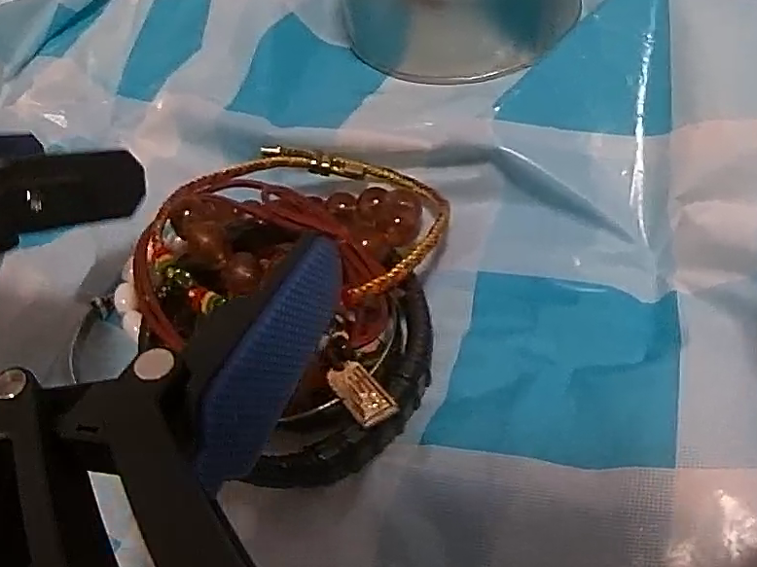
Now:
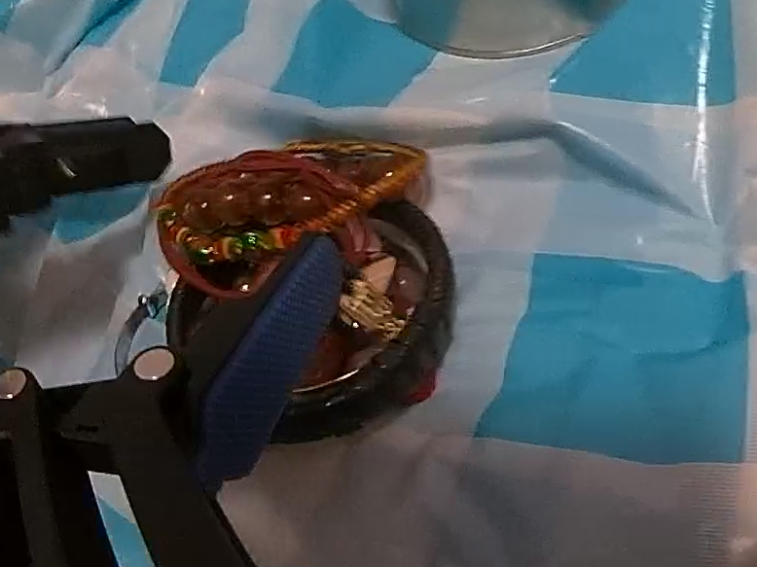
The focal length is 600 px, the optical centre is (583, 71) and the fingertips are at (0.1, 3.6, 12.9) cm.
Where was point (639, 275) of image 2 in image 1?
[576, 294]
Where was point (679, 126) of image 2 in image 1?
[617, 155]
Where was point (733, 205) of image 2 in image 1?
[667, 230]
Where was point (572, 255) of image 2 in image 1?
[512, 274]
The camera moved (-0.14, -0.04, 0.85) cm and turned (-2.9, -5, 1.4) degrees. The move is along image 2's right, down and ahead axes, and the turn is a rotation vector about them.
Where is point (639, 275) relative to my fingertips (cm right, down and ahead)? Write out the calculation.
In image 1: (576, 294)
Lens distortion: too large to triangulate
Estimated depth ≈ 14.2 cm
Right of the camera ≈ 1.4 cm
Down from the camera ≈ 5.1 cm
From the fingertips = (right, down, depth) - fingertips = (1.4, 5.1, 14.2) - (0.1, 3.6, 12.9) = (1.3, 1.5, 1.3) cm
Between the fingers? maybe
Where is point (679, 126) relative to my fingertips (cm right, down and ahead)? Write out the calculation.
In image 1: (617, 155)
Lens distortion: small
With the camera's turn undone = (617, 155) rotated by (2.9, 5, -1.4) degrees = (671, 123)
Disparity in x = 671 - 679 = -8 px, too small to triangulate
Estimated depth ≈ 16.7 cm
Right of the camera = (x - centre x) * depth / focal length = (679 - 583) * 16.7 / 600 = 2.7 cm
Down from the camera = (y - centre y) * depth / focal length = (126 - 71) * 16.7 / 600 = 1.5 cm
From the fingertips = (right, down, depth) - fingertips = (2.7, 1.5, 16.7) - (0.1, 3.6, 12.9) = (2.6, -2.1, 3.8) cm
Between the fingers? no
